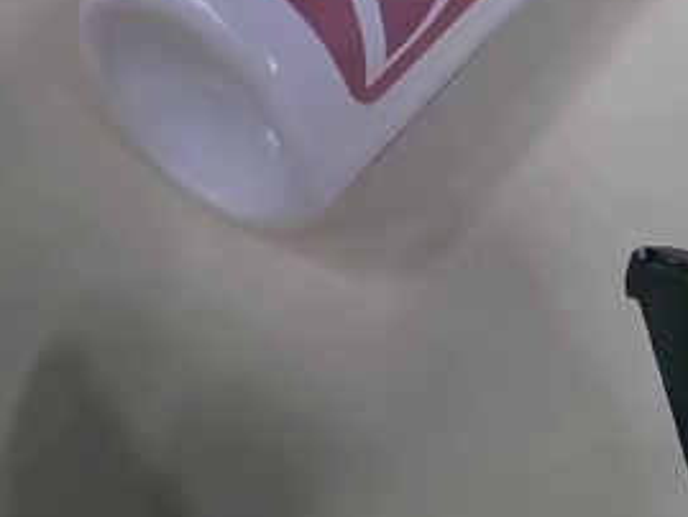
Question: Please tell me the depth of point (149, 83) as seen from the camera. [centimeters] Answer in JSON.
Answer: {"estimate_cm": 11.3}

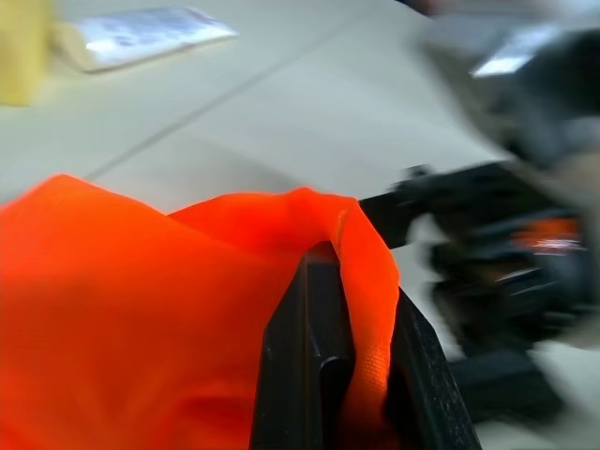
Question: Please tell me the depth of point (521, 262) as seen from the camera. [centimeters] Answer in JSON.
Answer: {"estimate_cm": 9.6}

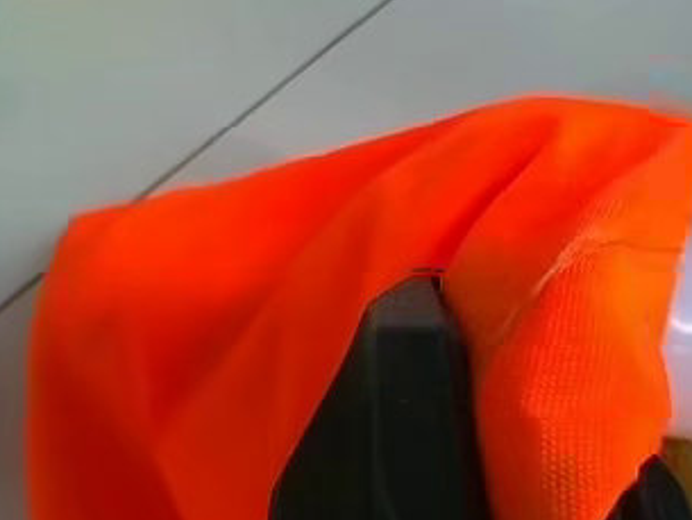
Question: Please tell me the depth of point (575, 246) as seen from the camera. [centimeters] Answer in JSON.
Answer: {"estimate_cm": 7.4}

